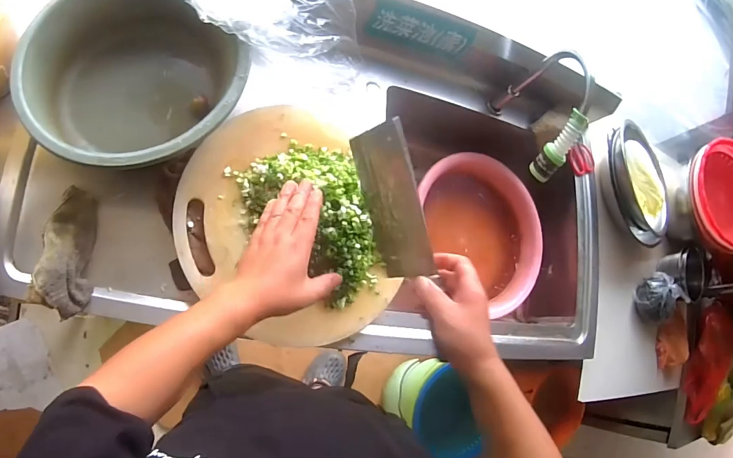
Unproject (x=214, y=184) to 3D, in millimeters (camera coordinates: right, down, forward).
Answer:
(-217, -65, 585)

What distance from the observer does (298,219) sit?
1.590 ft

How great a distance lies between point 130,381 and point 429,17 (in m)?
0.707

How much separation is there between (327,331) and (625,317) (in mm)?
760

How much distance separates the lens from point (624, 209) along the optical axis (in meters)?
0.874

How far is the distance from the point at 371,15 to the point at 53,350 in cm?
131.9

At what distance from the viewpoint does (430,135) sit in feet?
6.605

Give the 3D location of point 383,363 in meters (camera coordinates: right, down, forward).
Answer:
(0.073, 0.481, 1.498)

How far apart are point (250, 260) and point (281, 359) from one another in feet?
3.070

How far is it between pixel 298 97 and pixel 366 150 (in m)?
0.235

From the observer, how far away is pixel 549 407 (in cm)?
125.9

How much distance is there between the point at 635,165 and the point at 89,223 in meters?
1.142

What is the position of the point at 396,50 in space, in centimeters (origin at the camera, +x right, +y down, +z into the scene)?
(6.7, -33.1, 75.4)

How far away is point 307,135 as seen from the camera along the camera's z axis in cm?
65.6

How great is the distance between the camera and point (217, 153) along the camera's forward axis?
0.592 m

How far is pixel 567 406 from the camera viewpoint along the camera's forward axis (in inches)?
49.44

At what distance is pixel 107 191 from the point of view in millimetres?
558

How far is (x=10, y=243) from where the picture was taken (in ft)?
1.570
